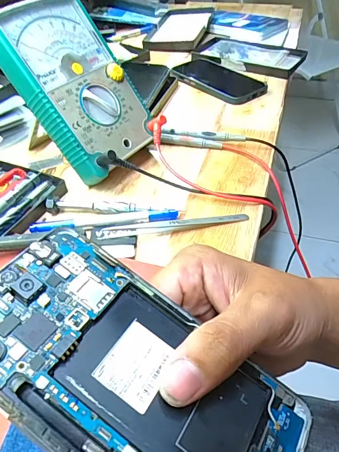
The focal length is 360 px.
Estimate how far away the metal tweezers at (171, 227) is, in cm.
31.8
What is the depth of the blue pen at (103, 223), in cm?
32.2
